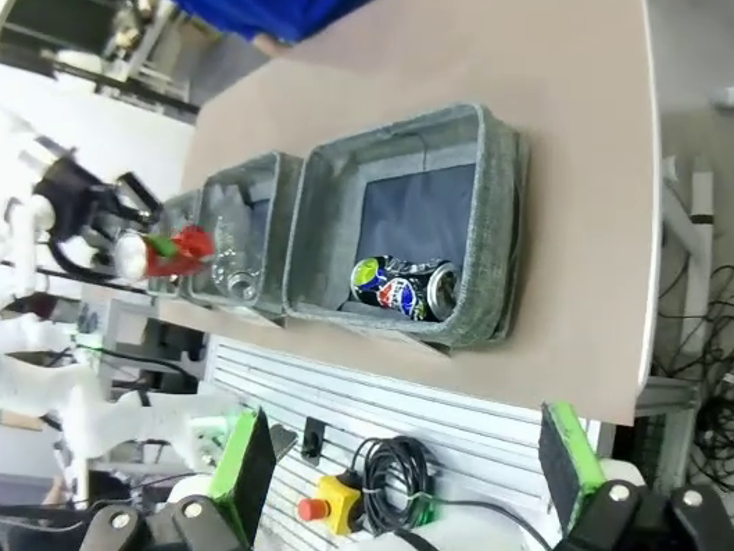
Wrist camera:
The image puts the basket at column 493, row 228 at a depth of 438mm.
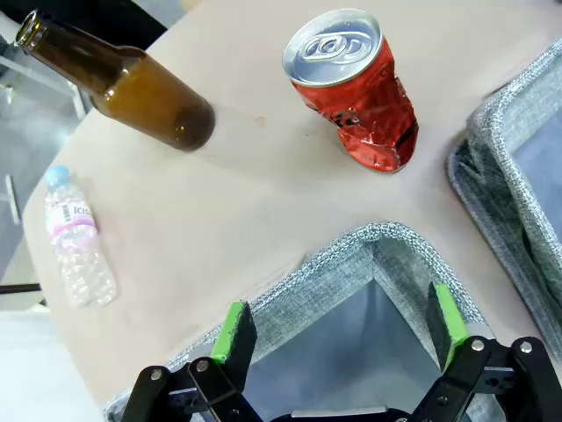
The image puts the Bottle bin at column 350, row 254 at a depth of 168mm.
